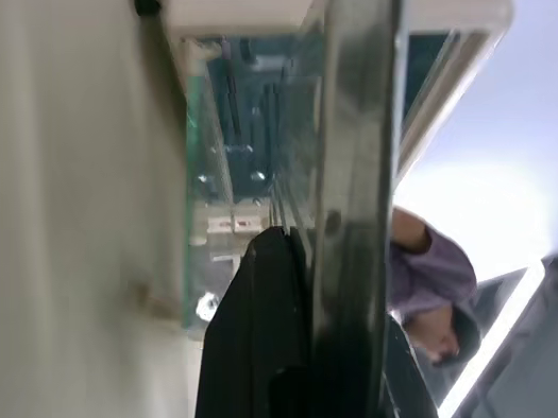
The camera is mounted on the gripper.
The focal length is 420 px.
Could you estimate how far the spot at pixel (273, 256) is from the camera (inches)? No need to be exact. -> 3 inches
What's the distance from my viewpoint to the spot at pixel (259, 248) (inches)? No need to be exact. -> 3 inches
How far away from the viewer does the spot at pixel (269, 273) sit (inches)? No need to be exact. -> 3 inches
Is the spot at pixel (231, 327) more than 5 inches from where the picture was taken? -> no
